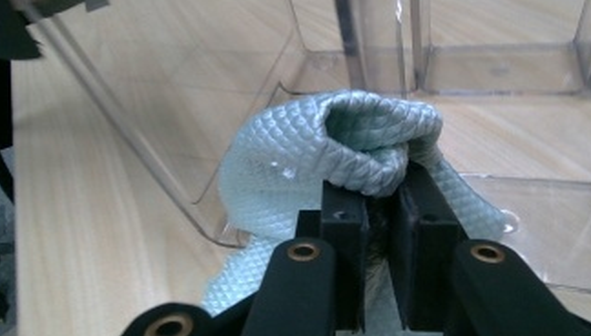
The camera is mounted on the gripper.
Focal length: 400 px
The pale cloth near (x=356, y=150) appears at a camera distance of 9.1 cm.
Taking depth into account, the surface at (x=152, y=247) and the pale cloth near (x=356, y=150) are 13.2 cm apart.
The surface at (x=110, y=201) lies at roughly 21.7 cm from the camera.
Of the two, the surface at (x=416, y=150) and the surface at (x=152, y=247), the one nearest the camera is the surface at (x=416, y=150).
From the lens, the surface at (x=433, y=53) is about 23.0 cm away.
Measured from the camera, the surface at (x=270, y=313) is 5.5 cm away.
The estimated depth of the surface at (x=518, y=198) from the camera is 15.4 cm.
By my estimate, the surface at (x=580, y=114) is 17.3 cm from the camera.
